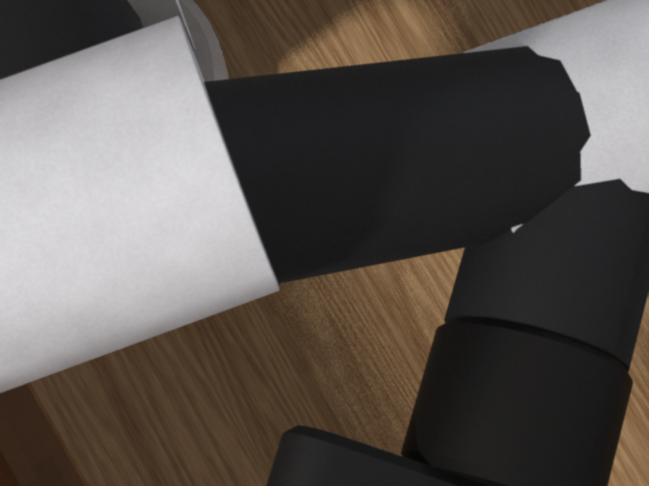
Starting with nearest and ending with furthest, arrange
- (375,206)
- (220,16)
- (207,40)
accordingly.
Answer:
1. (375,206)
2. (207,40)
3. (220,16)

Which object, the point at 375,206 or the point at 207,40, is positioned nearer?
the point at 375,206

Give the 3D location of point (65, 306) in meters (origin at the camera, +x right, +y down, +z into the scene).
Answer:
(-0.058, 0.014, 0.298)

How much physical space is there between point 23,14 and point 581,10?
0.16 metres

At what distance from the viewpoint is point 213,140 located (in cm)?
29.1

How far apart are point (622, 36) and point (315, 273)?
4.40 inches

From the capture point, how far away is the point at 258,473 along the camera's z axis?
1.809ft

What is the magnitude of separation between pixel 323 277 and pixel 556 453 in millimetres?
222

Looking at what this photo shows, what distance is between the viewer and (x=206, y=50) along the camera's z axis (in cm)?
53.1

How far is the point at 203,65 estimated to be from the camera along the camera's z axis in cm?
53.1

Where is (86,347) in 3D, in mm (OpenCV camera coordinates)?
(-56, 25, 312)

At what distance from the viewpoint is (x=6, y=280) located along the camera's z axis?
11.50 inches

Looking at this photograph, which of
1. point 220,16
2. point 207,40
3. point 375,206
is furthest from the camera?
point 220,16

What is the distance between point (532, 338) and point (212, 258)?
10.1 centimetres

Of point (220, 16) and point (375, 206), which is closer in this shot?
point (375, 206)

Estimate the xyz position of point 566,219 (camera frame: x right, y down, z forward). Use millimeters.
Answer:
(67, -6, 365)

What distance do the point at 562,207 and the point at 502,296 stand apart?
3.0 cm

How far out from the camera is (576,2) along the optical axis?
56.9cm

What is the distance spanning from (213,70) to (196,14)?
0.079 feet

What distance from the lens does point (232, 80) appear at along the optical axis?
1.102 feet

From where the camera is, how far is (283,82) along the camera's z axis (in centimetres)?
33.8

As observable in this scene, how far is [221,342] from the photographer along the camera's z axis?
55.6 cm
